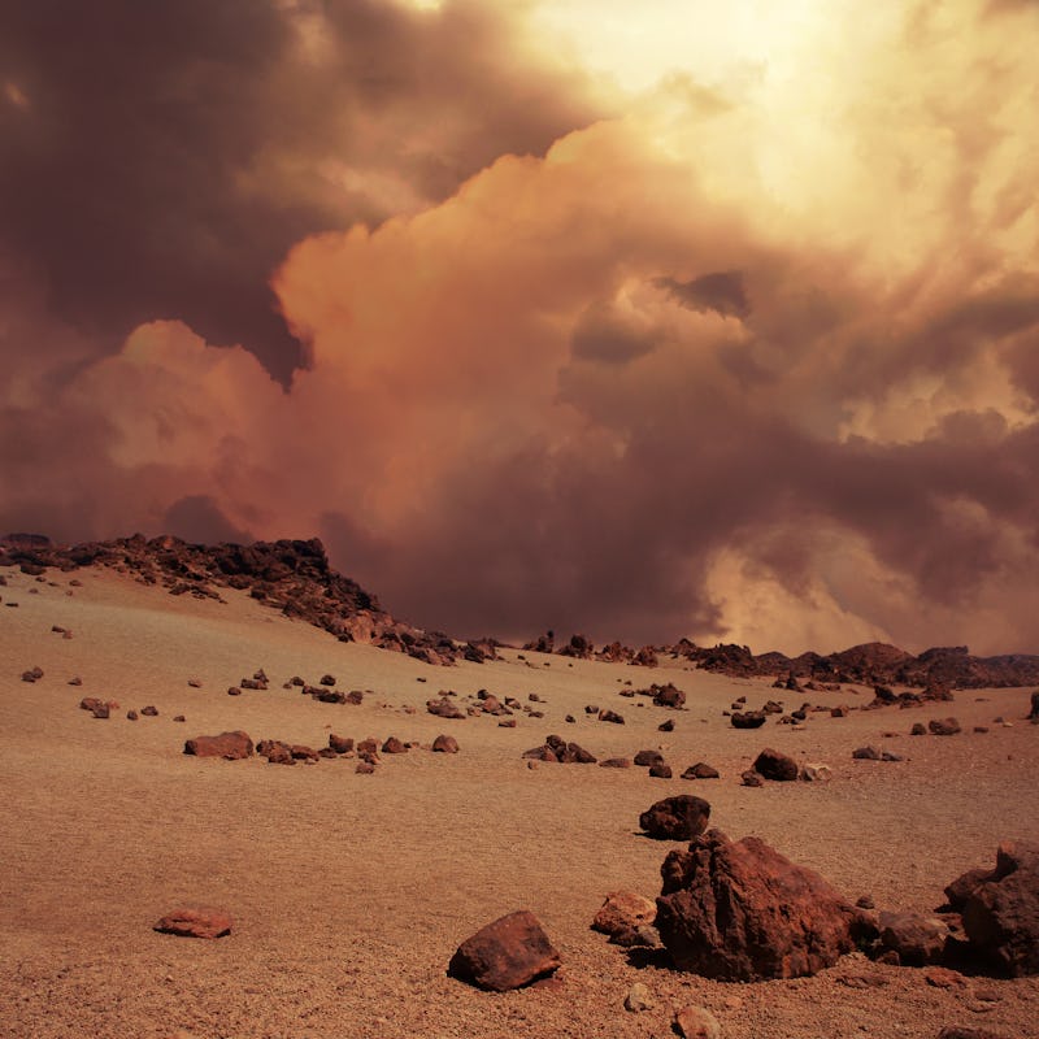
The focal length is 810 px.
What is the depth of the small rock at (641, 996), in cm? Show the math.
Opposite edges: (623, 1000), (655, 1000)
Real span ~ 21.4 cm
Apparent span = 655 - 623 = 32 px
Depth = focal length * real span / apparent span = 810 * 21.4 / 32 = 541.7 cm
